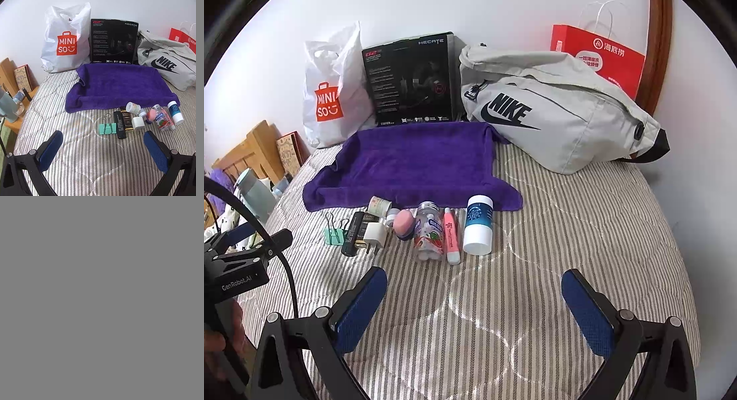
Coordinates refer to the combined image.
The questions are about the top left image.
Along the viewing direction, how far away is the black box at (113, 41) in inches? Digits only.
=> 15.0
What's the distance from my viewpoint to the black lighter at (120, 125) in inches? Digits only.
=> 9.0
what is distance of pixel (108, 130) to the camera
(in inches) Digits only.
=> 8.8
